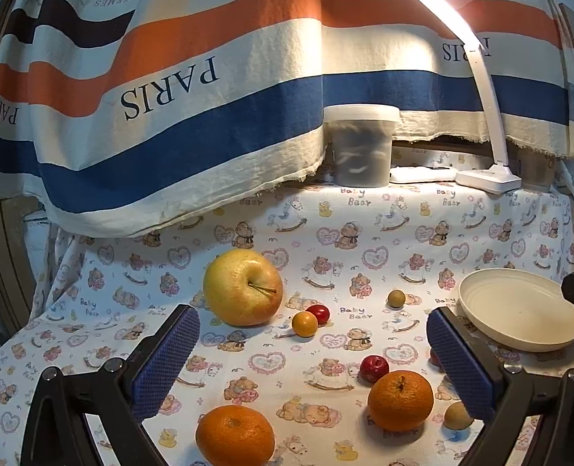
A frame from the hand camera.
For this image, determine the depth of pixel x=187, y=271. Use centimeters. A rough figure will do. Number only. 35
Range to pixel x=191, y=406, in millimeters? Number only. 184
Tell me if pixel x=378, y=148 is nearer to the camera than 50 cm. Yes
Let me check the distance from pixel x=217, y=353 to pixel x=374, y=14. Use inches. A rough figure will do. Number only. 20
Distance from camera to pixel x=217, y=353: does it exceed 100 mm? Yes
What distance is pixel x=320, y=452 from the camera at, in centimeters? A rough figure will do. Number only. 14
